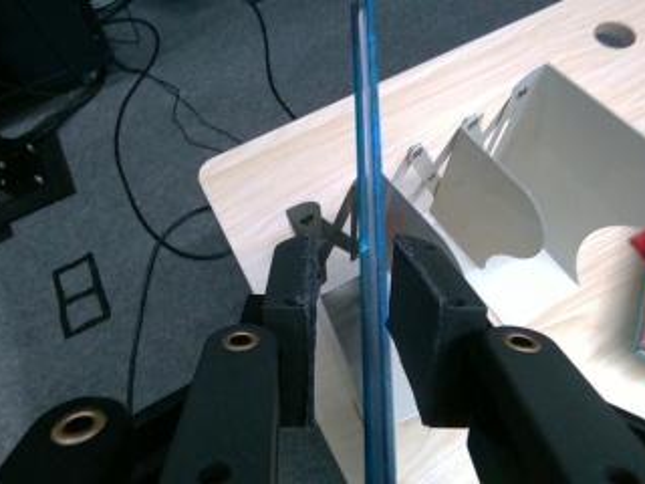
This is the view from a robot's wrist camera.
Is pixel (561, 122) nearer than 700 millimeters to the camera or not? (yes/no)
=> Yes
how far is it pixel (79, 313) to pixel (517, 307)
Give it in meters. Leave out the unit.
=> 1.070
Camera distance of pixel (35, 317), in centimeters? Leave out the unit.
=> 110.8
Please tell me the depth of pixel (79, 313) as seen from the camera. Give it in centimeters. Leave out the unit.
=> 110.7
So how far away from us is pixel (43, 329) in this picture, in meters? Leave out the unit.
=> 1.093
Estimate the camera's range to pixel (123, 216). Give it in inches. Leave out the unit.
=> 48.0
